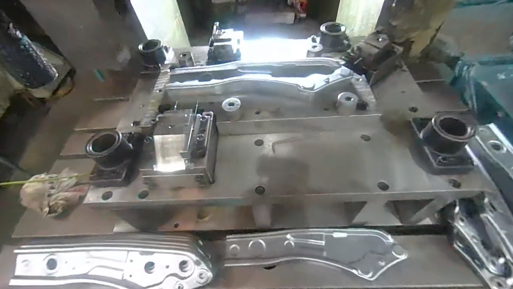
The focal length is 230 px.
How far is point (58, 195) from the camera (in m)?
0.704
